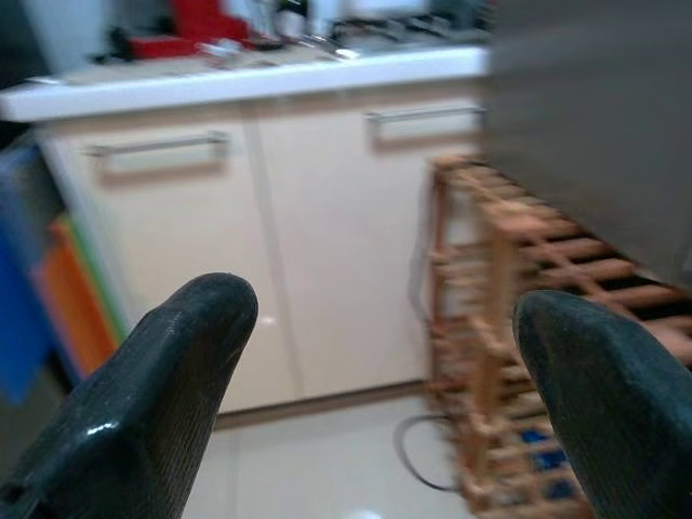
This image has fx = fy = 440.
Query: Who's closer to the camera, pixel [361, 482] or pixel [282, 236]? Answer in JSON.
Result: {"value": "pixel [282, 236]"}
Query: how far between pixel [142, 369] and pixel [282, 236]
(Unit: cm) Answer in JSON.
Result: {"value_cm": 72.7}
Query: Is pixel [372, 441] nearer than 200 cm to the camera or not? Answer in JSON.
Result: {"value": true}
